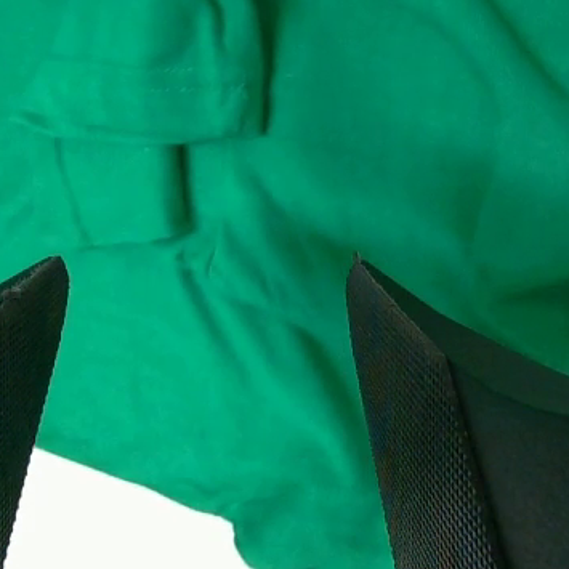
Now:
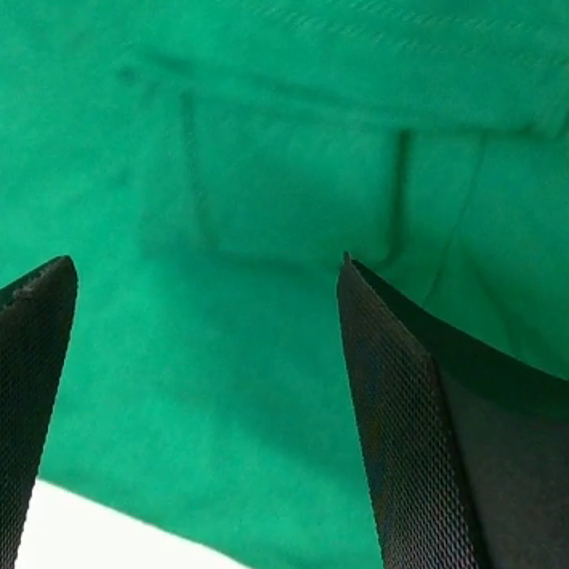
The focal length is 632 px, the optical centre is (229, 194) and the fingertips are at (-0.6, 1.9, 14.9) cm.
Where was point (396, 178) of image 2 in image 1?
[171, 176]
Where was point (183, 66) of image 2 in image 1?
[49, 121]
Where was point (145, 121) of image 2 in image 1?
[37, 158]
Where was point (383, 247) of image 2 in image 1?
[171, 220]
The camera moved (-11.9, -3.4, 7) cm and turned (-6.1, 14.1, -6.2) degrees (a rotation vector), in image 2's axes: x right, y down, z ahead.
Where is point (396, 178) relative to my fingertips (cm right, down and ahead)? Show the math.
In image 1: (171, 176)
Lens distortion: small
With the camera's turn undone = (171, 176) rotated by (6.1, -14.1, 6.2) degrees = (12, 90)
Parallax in x = 12 - 396 = -384 px
Pixels from centre = 12 - 229 = -217 px
Depth = (focal length · move right - pixels from centre · move ahead) / parallax = (632 · (-11.9) - (-217) · 7) / (-384) = (-7520.8 - (-1519)) / (-384) = -6001.8 / (-384) = 15.6 cm
Right of the camera = (x - centre x) · depth / focal length = (396 - 229) · 15.6 / 632 = 4.1 cm
Down from the camera = (y - centre y) · depth / focal length = (178 - 194) · 15.6 / 632 = -0.4 cm
Offset = (right, down, depth) - fingertips = (4.1, -0.4, 15.6) - (-0.6, 1.9, 14.9) = (4.7, -2.3, 0.7) cm
Would closing now pinch that exact spot? no
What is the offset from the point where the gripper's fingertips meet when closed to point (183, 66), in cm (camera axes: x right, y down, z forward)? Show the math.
In image 1: (49, 121)
Lens distortion: small
With the camera's turn undone = (49, 121) rotated by (6.1, -14.1, 6.2) degrees = (-127, 9)
Parallax in x = -127 - 183 = -310 px
Pixels from centre = -127 - 229 = -356 px
Depth = (focal length · move right - pixels from centre · move ahead) / parallax = (632 · (-11.9) - (-356) · 7) / (-310) = (-7520.8 - (-2492)) / (-310) = -5028.8 / (-310) = 16.2 cm
Right of the camera = (x - centre x) · depth / focal length = (183 - 229) · 16.2 / 632 = -1.2 cm
Down from the camera = (y - centre y) · depth / focal length = (66 - 194) · 16.2 / 632 = -3.3 cm
Offset = (right, down, depth) - fingertips = (-1.2, -3.3, 16.2) - (-0.6, 1.9, 14.9) = (-0.6, -5.2, 1.3) cm
Would closing now pinch that exact spot? no
